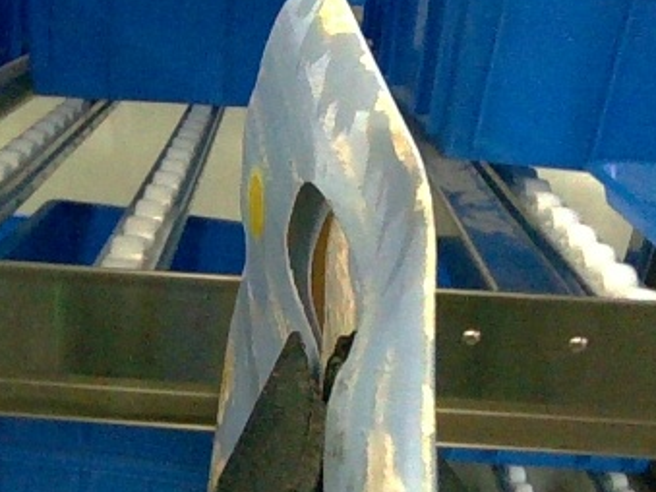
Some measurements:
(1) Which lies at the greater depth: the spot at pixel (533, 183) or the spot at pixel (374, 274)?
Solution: spot at pixel (533, 183)
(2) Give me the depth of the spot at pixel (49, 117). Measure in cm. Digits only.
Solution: 85.8
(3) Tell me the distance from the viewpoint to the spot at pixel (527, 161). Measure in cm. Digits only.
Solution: 60.9
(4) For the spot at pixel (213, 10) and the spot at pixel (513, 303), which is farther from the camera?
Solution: spot at pixel (213, 10)
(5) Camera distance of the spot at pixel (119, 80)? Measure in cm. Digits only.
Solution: 81.0
